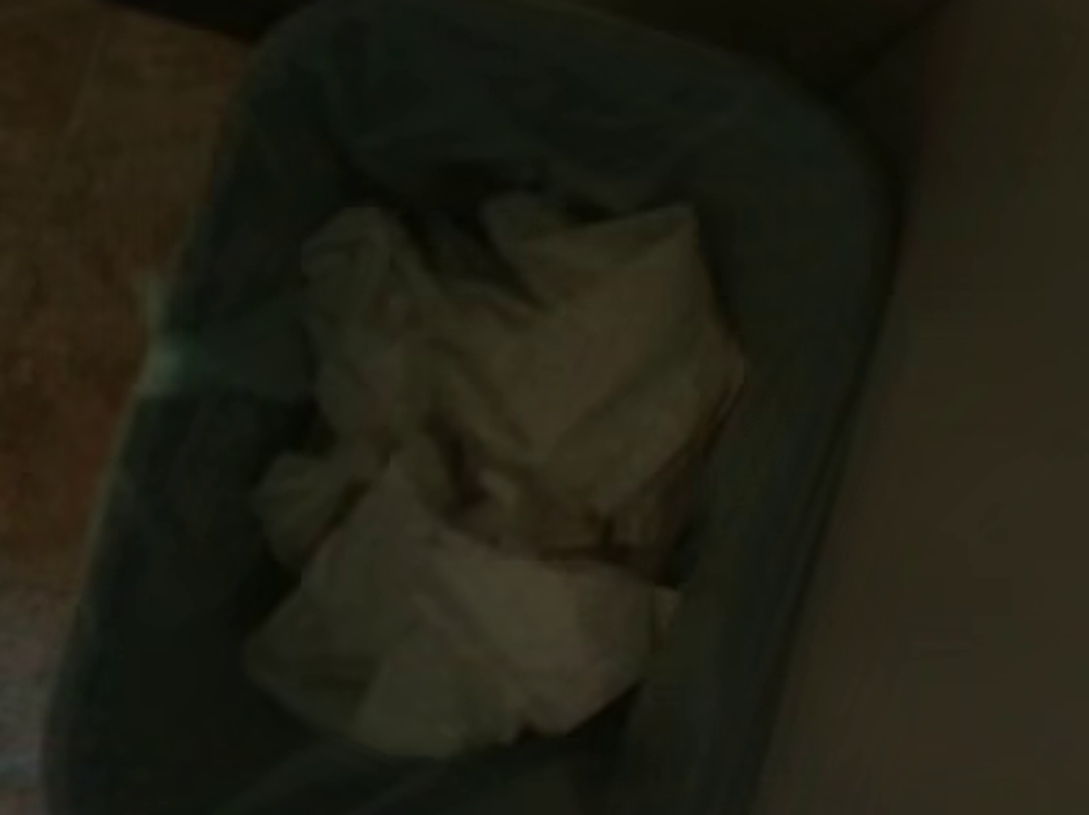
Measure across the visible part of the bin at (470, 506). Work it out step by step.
Real span ≈ 26.0 cm
Endpoints: (129, 417), (800, 592)
Span in the image = sqrt((800 - 129)^2 + (592 - 417)^2) = 693 px
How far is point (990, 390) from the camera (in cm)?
50.2
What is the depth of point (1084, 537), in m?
0.415
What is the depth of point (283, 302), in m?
0.726
